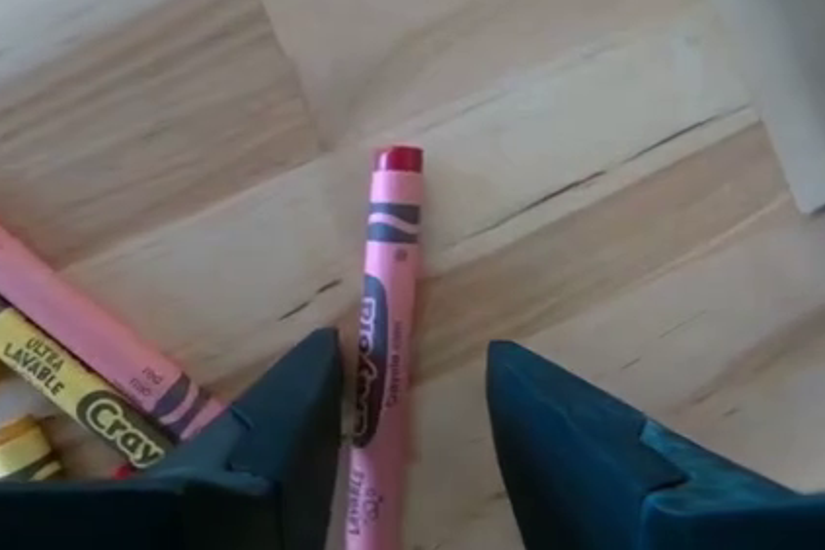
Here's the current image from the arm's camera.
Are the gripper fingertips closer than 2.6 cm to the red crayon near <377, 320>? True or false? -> true
